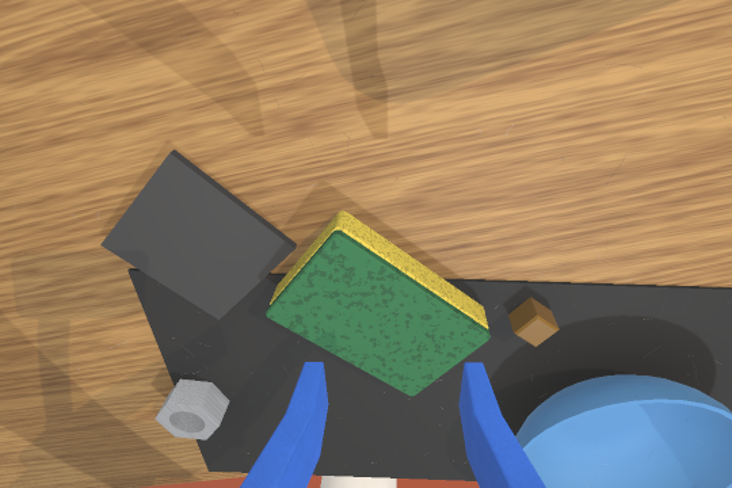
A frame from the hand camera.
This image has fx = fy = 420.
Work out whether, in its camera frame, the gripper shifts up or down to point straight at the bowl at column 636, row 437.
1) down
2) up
1
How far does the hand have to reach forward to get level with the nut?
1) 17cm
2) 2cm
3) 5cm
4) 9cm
4
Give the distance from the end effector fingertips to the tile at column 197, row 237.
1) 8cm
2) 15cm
2
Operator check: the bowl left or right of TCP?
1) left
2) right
2
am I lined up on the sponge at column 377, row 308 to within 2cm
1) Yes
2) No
2
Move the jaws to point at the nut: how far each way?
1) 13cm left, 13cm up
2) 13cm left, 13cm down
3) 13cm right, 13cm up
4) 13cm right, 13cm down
2
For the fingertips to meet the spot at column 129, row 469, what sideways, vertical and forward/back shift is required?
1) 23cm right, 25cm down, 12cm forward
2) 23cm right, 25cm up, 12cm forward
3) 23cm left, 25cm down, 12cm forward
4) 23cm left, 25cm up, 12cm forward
3
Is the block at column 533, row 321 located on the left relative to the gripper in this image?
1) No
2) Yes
1
